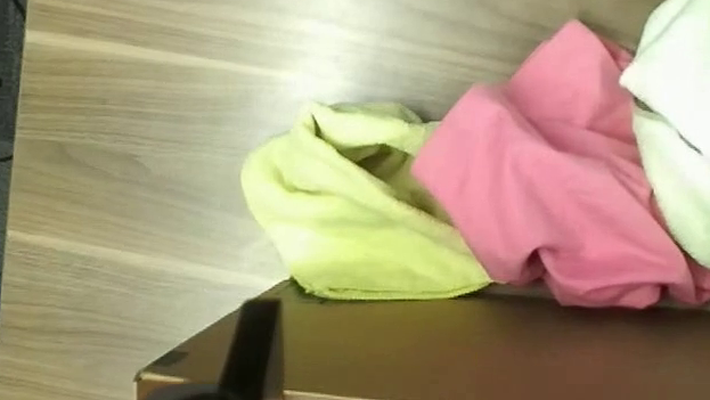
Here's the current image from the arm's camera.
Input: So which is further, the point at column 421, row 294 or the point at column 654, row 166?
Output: the point at column 421, row 294
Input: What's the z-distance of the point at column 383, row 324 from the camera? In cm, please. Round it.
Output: 52cm
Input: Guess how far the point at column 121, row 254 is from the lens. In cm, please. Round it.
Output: 68cm
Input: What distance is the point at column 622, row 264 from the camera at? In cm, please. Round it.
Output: 51cm
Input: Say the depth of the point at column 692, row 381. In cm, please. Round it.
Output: 42cm
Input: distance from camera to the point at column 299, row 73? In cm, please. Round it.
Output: 63cm
